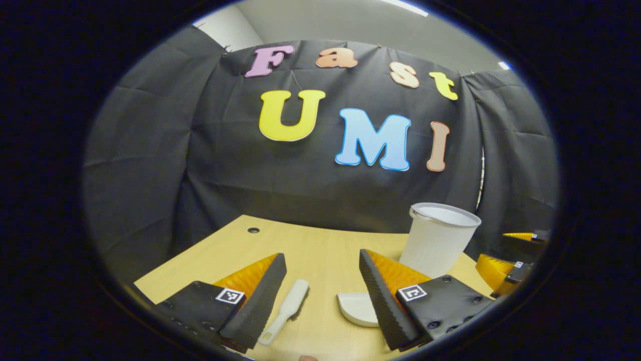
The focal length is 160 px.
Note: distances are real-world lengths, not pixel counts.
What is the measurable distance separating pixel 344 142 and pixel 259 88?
1.632ft

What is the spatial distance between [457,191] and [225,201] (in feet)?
3.71

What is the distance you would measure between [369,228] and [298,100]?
0.69 metres

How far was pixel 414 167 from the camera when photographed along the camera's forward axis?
593mm

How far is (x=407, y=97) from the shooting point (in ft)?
1.79

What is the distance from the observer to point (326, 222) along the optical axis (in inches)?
26.17

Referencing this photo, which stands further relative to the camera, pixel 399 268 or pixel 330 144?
pixel 330 144

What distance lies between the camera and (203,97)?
0.60 meters

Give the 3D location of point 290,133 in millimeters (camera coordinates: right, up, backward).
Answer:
(-120, 223, -601)

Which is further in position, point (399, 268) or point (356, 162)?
point (356, 162)

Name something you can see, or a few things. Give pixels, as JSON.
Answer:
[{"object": "dustpan", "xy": [356, 308]}, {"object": "broom", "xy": [285, 311]}]

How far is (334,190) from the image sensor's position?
63.2 cm

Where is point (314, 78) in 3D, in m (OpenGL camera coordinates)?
(-0.025, 0.522, -0.569)

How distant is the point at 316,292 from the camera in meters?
0.31

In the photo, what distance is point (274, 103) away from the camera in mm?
592

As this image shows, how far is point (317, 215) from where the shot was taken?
0.66 metres

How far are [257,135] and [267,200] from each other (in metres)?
0.32
